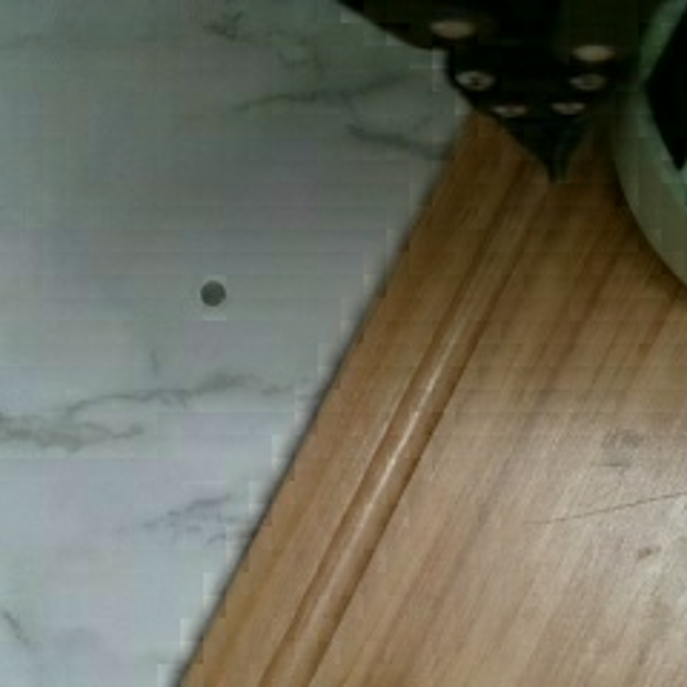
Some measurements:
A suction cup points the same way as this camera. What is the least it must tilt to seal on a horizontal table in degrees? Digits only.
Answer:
11
